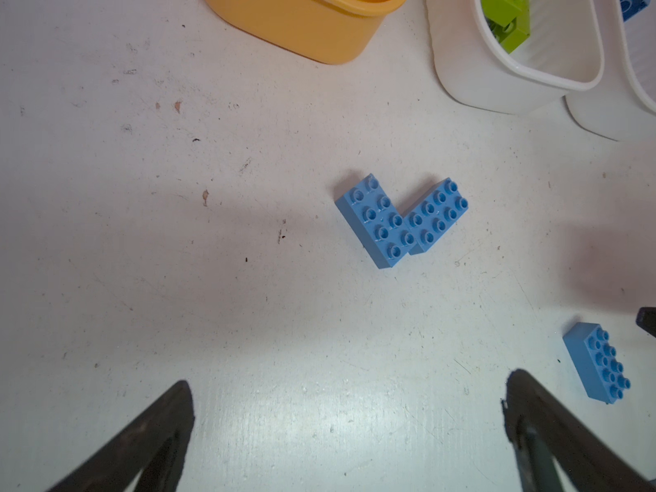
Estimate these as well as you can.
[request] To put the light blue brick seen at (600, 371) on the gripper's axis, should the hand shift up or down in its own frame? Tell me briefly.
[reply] Move the gripper down.
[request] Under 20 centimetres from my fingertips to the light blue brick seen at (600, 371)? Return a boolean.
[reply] false
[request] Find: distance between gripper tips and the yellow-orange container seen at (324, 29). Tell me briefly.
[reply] About 21.9 centimetres straight-line.
